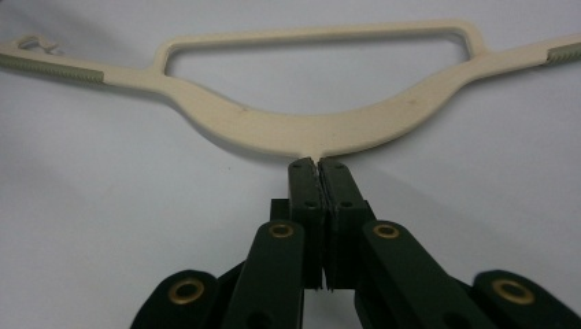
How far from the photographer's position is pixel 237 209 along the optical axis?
0.120 metres

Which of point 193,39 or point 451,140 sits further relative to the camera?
point 193,39

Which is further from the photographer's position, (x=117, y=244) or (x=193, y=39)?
(x=193, y=39)

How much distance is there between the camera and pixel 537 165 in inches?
4.45

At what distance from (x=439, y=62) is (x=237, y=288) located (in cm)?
13.4

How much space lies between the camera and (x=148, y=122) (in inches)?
5.53

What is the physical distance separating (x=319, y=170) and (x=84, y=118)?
12.5cm

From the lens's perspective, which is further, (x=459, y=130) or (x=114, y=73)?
(x=114, y=73)

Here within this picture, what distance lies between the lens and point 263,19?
15.9 cm

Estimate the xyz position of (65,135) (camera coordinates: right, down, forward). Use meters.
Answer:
(-0.109, -0.015, 0.143)

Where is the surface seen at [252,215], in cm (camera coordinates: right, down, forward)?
(-1.4, 2.0, 11.7)

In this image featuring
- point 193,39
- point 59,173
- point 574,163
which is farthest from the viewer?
point 193,39

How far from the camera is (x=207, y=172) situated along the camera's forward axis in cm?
12.7

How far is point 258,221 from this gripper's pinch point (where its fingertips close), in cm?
2.5

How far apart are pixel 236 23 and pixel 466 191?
0.137 m

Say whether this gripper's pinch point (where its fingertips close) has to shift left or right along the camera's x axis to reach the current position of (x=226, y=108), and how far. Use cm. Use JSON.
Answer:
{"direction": "left", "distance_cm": 3.5}

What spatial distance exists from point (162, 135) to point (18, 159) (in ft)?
0.233

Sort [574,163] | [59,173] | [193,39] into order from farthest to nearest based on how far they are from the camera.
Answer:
[193,39] → [59,173] → [574,163]

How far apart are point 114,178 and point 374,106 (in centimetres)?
11.5

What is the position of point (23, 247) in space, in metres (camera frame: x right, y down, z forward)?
(-0.110, 0.034, 0.122)

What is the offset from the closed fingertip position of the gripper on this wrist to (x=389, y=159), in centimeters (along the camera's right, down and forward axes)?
(3.1, -1.0, 0.5)

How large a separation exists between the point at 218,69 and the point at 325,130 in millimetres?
73

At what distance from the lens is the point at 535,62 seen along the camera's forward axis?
12.7 cm

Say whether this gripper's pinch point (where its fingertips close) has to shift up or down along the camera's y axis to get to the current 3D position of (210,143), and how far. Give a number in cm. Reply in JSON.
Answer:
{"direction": "up", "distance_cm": 1.8}

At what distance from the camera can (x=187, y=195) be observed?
0.124 m

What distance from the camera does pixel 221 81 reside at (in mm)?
146

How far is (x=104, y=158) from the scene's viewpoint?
0.135m
